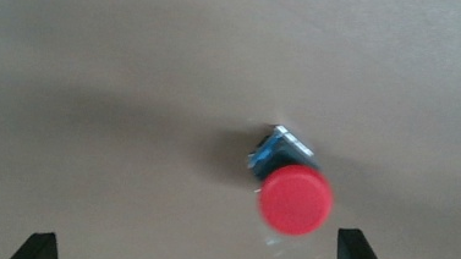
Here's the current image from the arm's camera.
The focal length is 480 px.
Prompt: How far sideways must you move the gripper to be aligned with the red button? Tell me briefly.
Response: 4.4 centimetres to the right to line up with the red button.

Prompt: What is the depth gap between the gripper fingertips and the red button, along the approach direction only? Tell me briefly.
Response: Something like 8.3 centimetres.

